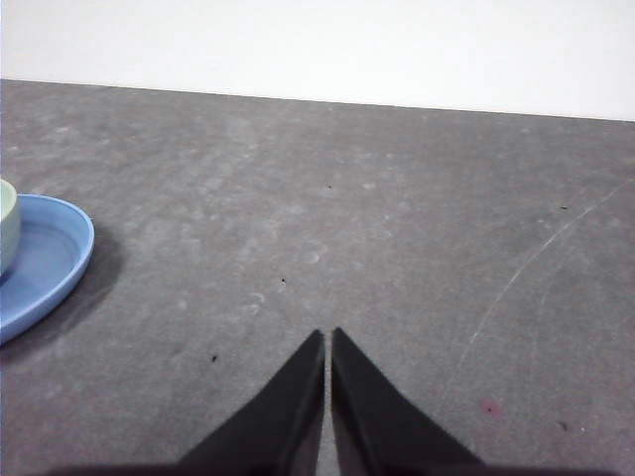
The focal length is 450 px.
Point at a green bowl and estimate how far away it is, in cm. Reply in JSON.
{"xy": [7, 224], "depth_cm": 28.7}
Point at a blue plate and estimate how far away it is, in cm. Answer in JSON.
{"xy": [46, 260], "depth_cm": 34.4}
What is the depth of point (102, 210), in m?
0.417
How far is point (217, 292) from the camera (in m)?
0.321
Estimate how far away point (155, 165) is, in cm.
50.3
